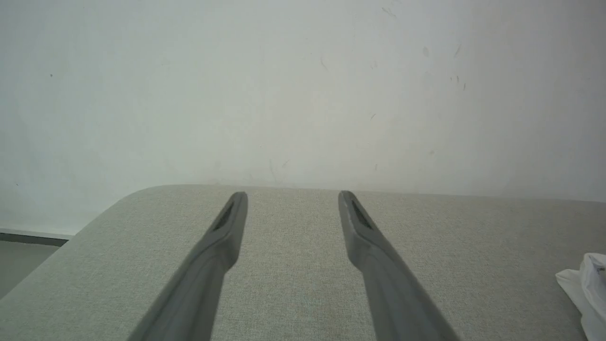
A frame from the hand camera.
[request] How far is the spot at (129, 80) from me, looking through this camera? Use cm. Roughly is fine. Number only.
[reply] 52
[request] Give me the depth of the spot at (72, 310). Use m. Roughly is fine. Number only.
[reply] 0.23
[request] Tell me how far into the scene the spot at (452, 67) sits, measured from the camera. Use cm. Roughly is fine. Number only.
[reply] 46
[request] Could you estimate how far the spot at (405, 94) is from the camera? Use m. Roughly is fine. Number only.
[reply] 0.50
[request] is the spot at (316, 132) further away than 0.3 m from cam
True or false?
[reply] True
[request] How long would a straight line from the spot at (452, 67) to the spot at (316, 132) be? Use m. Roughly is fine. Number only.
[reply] 0.31
